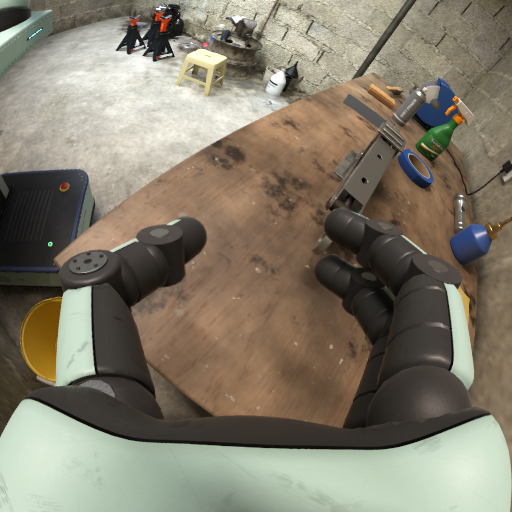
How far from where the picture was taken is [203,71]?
204.4 centimetres

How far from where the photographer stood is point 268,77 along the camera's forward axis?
217.0 centimetres

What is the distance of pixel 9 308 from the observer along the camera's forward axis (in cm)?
79.0

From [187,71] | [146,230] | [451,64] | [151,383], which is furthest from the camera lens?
[187,71]

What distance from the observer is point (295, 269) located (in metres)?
0.312

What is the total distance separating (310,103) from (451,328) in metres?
0.613

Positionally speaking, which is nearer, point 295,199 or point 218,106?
point 295,199

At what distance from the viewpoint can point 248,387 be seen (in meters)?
0.233

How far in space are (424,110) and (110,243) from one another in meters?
1.105

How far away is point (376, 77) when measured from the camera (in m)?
0.972

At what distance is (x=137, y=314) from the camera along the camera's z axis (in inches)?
8.98

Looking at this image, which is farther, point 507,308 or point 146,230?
point 507,308

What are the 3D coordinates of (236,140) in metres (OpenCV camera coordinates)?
(-0.030, -0.179, 0.380)

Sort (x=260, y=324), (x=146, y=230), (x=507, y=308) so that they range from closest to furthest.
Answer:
(x=146, y=230)
(x=260, y=324)
(x=507, y=308)

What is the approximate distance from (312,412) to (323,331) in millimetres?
94

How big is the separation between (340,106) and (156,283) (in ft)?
2.235

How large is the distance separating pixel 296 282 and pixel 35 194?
3.692 feet

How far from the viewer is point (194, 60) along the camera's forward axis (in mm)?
1610

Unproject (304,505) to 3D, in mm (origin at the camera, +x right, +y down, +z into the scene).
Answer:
(5, 25, 18)

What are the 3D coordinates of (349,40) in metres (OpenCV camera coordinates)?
(0.838, -1.933, 1.688)

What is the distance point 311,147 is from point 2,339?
1.231m

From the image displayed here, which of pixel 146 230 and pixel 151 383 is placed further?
pixel 146 230

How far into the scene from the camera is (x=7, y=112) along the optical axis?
1.148 metres
